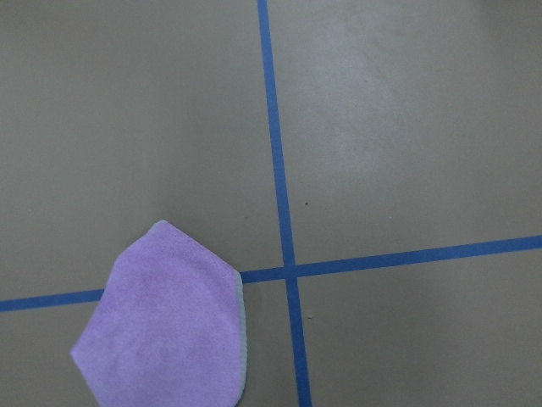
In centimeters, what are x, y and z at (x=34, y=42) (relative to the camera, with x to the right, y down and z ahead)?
(-26.8, -17.9, 43.9)

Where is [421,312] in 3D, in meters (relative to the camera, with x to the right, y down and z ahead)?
(0.117, 0.087, 0.308)

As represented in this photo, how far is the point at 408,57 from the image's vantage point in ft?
1.203

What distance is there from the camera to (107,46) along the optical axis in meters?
0.422

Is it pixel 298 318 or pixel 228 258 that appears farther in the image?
pixel 228 258

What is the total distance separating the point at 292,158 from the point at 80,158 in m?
0.212

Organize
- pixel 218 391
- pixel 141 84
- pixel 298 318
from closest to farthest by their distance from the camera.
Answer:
pixel 218 391 → pixel 298 318 → pixel 141 84

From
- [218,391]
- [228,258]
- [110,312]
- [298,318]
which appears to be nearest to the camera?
[110,312]

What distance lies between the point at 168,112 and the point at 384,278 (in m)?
0.256

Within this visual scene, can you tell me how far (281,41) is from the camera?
0.392m

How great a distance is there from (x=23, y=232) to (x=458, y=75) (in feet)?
1.428

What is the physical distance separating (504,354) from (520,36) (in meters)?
0.277

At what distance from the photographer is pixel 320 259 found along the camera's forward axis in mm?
330

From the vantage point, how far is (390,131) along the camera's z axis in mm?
350

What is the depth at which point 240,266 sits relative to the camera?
338 millimetres

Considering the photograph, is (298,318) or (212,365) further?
(298,318)

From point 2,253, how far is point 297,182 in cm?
29.1

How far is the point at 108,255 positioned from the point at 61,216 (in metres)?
0.066

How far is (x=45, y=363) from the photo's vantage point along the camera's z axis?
0.343 meters

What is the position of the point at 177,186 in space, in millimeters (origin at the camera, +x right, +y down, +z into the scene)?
(-89, -15, 367)

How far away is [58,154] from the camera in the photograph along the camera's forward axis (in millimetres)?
396

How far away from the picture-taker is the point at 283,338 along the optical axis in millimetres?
318

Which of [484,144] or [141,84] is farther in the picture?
[141,84]
